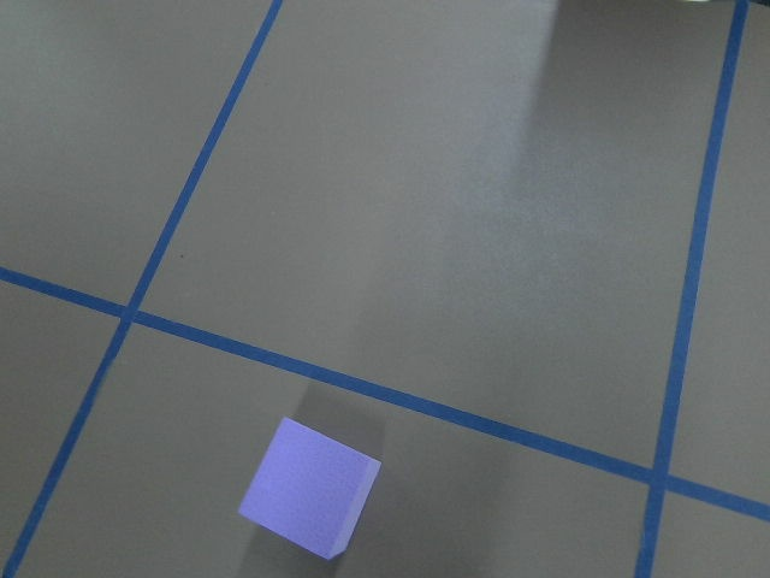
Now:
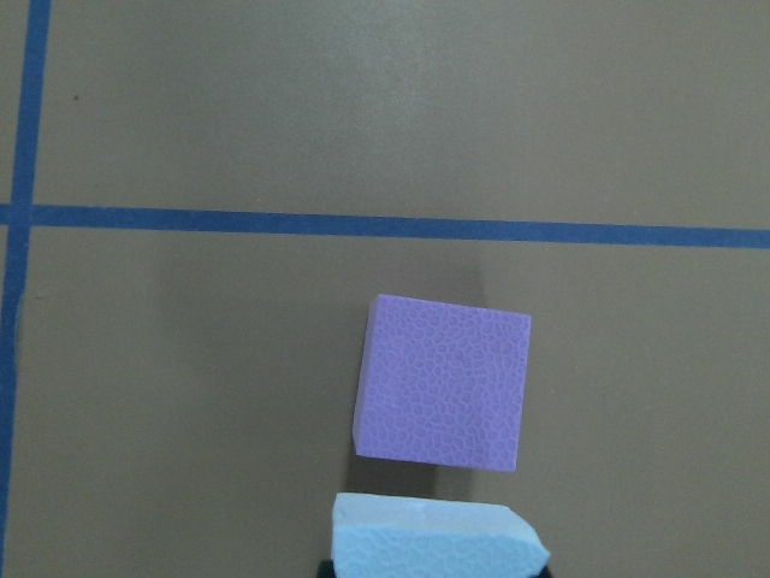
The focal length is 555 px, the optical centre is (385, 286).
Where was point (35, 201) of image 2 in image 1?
[139, 308]
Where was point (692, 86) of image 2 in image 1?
[578, 334]
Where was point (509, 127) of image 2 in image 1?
[434, 332]
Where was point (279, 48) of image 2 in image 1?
[304, 251]
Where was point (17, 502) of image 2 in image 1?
[60, 485]
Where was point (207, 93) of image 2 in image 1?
[254, 268]
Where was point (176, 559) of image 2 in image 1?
[130, 556]
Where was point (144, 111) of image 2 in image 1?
[216, 271]
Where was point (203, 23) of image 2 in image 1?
[266, 228]
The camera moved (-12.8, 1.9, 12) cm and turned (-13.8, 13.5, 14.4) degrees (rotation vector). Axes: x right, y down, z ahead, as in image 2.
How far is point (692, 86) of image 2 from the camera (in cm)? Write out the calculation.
Same point in image 1: (578, 334)
Lens distortion: small
With the camera's turn undone = (578, 334) rotated by (13.8, -13.5, -14.4) degrees = (432, 169)
Disparity in x = 432 - 692 = -260 px
Pixels from centre = 432 - 385 = 47 px
Depth = (focal length * move right - pixels from centre * move ahead) / disparity = (555 * (-12.8) - 47 * 12) / (-260) = (-7104 - 564) / (-260) = -7668 / (-260) = 29.5 cm
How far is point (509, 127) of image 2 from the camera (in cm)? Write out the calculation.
Same point in image 1: (434, 332)
Lens distortion: small
With the camera's turn undone = (434, 332) rotated by (13.8, -13.5, -14.4) degrees = (296, 201)
Disparity in x = 296 - 509 = -213 px
Pixels from centre = 296 - 385 = -89 px
Depth = (focal length * move right - pixels from centre * move ahead) / disparity = (555 * (-12.8) - (-89) * 12) / (-213) = (-7104 - (-1068)) / (-213) = -6036 / (-213) = 28.3 cm
